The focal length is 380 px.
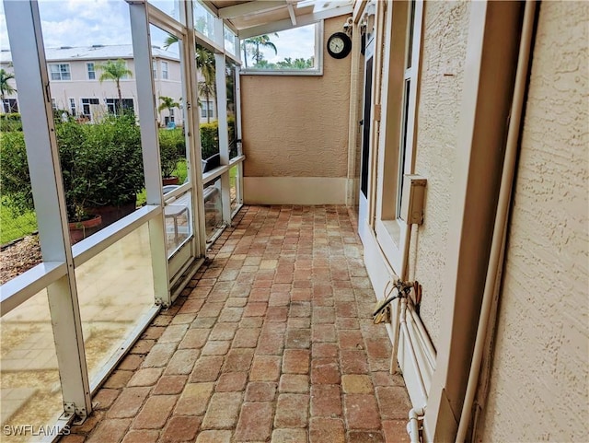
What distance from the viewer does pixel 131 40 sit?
2.30m

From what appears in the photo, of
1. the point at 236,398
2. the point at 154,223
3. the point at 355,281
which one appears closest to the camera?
the point at 236,398

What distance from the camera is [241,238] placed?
432 centimetres

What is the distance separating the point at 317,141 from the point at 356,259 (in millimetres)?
2711

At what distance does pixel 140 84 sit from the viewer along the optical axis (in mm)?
2355

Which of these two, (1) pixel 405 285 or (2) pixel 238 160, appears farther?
(2) pixel 238 160

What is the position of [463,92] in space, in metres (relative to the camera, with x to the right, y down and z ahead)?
(0.50, -0.38, 1.12)

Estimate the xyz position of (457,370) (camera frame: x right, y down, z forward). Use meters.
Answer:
(0.49, 0.45, 1.15)

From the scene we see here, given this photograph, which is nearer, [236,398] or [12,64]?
[12,64]

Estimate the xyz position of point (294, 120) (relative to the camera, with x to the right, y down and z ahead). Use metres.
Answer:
(0.01, -1.53, 5.77)

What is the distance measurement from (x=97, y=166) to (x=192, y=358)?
3.88ft

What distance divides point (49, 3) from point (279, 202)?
15.1 feet

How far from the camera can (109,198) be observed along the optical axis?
219cm

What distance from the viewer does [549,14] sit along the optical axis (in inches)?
32.0

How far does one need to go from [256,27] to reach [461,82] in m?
4.88

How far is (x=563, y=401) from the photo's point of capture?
761 millimetres

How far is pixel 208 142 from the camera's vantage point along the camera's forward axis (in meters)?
4.30

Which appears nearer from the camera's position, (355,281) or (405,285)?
(405,285)

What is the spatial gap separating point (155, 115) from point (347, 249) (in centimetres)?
231

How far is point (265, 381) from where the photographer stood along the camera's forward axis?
1934 millimetres

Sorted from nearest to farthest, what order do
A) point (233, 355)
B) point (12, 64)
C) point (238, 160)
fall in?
point (12, 64)
point (233, 355)
point (238, 160)

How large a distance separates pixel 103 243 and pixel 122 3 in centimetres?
144

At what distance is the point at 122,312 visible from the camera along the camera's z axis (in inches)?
95.7
